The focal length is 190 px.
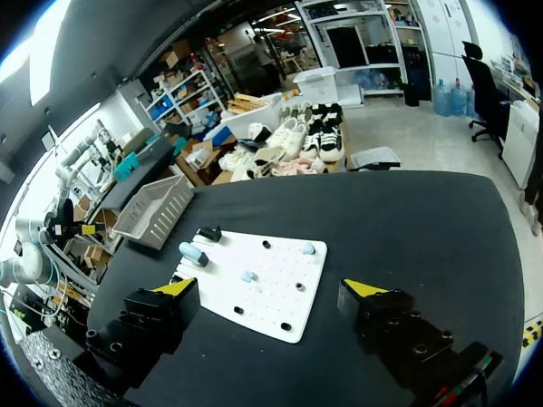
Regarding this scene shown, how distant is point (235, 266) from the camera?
0.319 meters

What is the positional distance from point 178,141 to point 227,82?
4.649ft

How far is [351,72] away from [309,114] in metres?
1.987

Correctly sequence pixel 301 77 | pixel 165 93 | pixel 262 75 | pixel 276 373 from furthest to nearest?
pixel 262 75
pixel 165 93
pixel 301 77
pixel 276 373

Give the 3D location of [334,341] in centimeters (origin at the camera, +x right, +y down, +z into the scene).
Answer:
(7.9, 17.1, 18.4)

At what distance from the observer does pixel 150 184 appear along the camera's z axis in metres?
0.655

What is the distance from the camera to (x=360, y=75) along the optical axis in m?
2.143

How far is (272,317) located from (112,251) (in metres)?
3.390

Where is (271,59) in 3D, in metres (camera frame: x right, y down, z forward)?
(0.009, -3.343, 3.506)

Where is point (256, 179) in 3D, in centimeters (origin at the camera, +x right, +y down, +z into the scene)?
(-4.0, -6.2, 49.5)

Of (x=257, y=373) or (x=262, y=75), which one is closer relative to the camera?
(x=257, y=373)

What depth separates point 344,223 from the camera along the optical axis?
0.302 metres

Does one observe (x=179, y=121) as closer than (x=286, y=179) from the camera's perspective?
No

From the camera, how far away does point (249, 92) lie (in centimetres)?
347.8

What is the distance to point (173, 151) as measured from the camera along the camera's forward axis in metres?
1.419

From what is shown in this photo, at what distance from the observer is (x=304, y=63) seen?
3703 millimetres

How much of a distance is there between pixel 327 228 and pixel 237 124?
110.5 centimetres

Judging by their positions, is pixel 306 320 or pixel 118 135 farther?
pixel 118 135

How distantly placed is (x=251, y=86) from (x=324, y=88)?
296.6 centimetres

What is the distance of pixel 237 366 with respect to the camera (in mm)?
197

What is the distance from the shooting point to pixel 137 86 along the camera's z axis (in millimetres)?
3347

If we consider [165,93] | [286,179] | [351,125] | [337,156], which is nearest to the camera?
[286,179]

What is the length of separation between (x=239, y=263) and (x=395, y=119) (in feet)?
7.897
